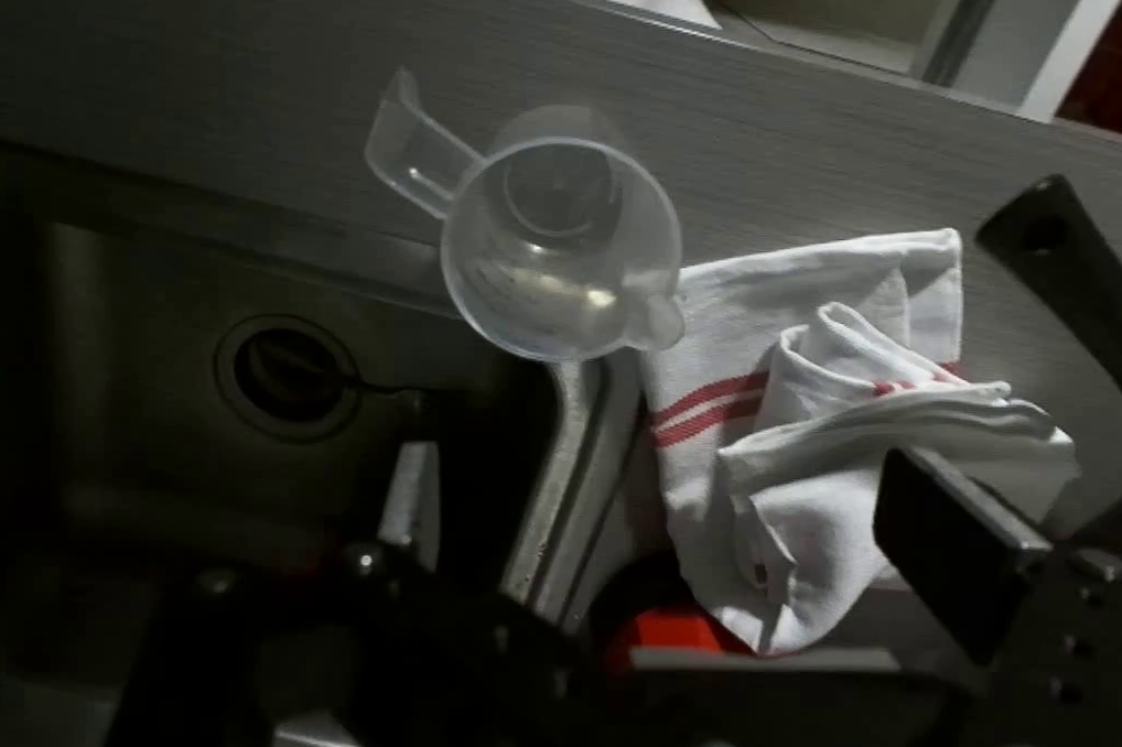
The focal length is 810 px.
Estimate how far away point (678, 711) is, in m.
0.079
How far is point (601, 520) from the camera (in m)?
0.450
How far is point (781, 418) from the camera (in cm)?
37.2
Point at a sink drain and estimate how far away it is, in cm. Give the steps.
Position in the image: (287, 371)
Opposite edges: (216, 377), (356, 377)
Size in pixels = 356 - 216 = 140 px
Actual size ≈ 11.5 cm
Distance = focal length × actual size / size in pixels = 810 × 11.5 / 140 = 66.5 cm
